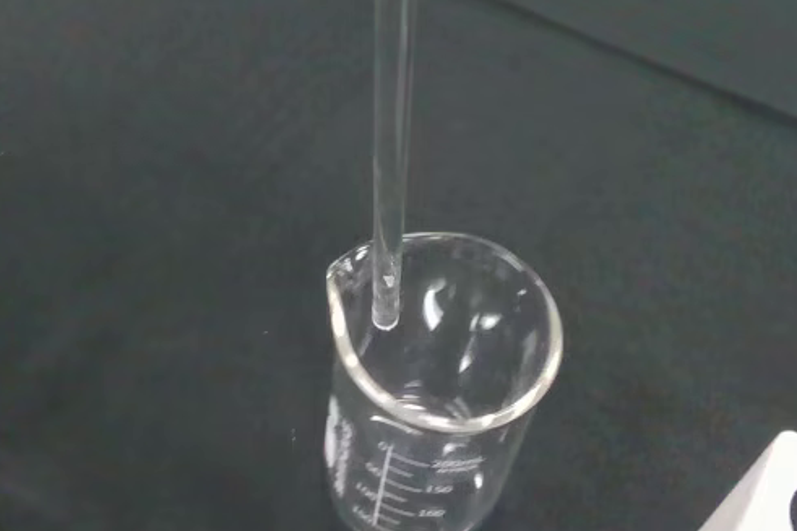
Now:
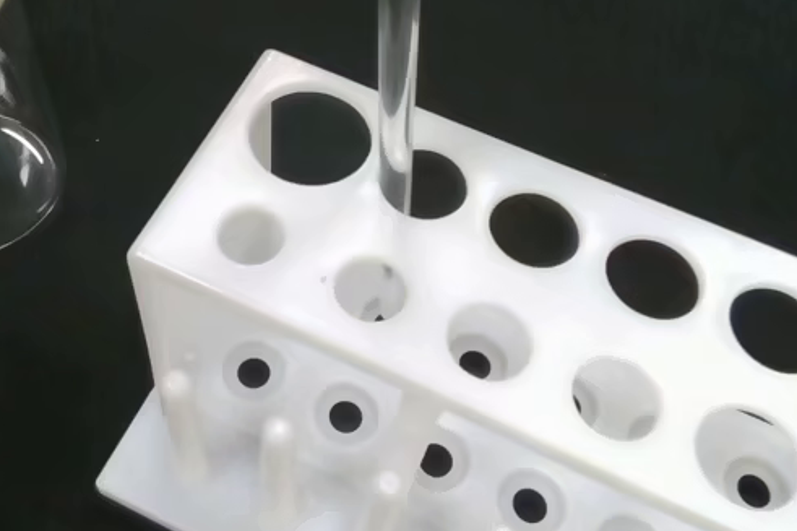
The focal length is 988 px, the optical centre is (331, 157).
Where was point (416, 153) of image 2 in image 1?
out of view
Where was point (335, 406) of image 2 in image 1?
out of view
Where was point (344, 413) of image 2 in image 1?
out of view
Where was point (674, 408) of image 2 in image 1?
out of view
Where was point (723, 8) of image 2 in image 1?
out of view
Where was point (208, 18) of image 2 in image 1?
[610, 329]
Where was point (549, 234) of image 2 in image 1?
out of view
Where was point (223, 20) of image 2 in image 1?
[624, 333]
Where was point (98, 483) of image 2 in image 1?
out of view
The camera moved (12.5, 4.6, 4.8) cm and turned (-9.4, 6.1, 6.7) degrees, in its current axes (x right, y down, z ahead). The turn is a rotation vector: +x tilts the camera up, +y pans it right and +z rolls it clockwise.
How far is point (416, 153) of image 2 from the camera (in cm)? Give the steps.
Match in image 1: out of view, so can't triangulate
Estimated depth ≈ 25.1 cm
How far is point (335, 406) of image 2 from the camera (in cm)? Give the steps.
Match in image 1: out of view, so can't triangulate
Estimated depth ≈ 29.5 cm
